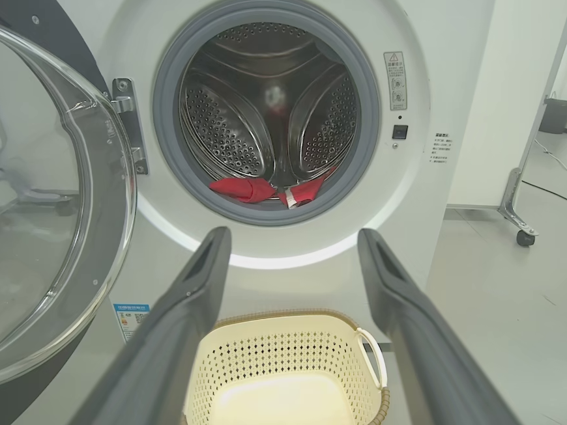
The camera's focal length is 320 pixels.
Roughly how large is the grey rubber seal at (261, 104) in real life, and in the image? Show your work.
Real span: about 33.5 cm
Endpoints: (184, 27), (348, 192)
Span in pixels = sqrt((348 - 184)^2 + (192 - 27)^2) = 233 px
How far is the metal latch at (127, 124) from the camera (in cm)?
45.5
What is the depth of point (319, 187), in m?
0.543
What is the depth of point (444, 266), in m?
1.005
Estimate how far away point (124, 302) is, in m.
0.587
